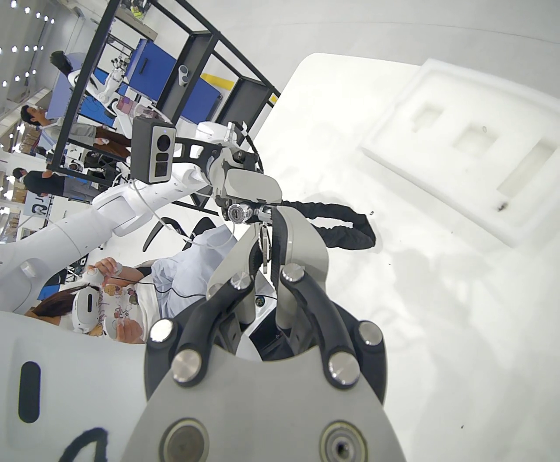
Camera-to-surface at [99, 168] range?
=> ~323.5 centimetres
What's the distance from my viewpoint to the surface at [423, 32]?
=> ~102.9 centimetres
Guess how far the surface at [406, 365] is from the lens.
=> ~33.3 centimetres
